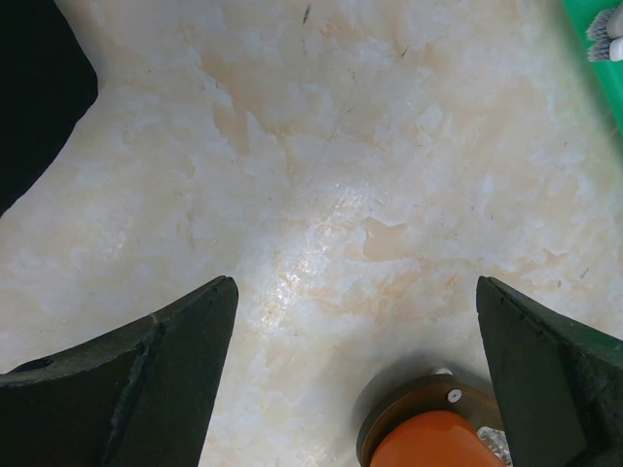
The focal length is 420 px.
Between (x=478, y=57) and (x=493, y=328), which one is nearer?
(x=493, y=328)

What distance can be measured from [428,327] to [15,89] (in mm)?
266

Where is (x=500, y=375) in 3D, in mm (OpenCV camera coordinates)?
(56, 42, 118)

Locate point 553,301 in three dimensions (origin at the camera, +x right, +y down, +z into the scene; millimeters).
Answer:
(197, 55, 324)

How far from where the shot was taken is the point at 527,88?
24.9 centimetres

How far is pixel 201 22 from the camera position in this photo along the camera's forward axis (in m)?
0.197

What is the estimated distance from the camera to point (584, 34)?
8.66 inches

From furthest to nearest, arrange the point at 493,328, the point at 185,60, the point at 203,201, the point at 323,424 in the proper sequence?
1. the point at 323,424
2. the point at 203,201
3. the point at 185,60
4. the point at 493,328

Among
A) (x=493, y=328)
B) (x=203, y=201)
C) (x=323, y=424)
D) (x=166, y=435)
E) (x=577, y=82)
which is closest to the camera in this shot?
(x=166, y=435)

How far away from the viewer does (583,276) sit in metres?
0.323

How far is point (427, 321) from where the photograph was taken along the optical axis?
11.68 inches

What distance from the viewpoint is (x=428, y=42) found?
0.225 metres

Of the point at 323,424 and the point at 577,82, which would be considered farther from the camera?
the point at 323,424

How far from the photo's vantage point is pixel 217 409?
0.911 ft

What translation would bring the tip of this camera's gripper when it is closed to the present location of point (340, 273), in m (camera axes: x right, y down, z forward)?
(0.003, 0.006, 0.115)

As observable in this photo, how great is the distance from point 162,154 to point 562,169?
0.257 m

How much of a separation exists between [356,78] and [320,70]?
0.79 inches

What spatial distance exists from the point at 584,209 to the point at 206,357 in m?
0.298

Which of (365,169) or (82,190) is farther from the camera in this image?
(365,169)

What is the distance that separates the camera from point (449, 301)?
0.966 ft

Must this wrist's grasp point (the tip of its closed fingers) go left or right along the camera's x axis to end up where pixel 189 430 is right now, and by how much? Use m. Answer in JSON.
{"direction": "left", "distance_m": 0.047}

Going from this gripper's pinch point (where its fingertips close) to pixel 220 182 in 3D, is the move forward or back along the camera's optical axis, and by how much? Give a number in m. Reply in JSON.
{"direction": "forward", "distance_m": 0.077}

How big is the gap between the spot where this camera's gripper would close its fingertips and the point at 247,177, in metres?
0.105

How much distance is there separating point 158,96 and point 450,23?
0.157 meters

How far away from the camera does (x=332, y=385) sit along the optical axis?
0.295 metres

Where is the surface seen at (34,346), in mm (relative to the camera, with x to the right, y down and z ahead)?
(-144, 59, 234)

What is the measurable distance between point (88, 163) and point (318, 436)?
23.6 centimetres
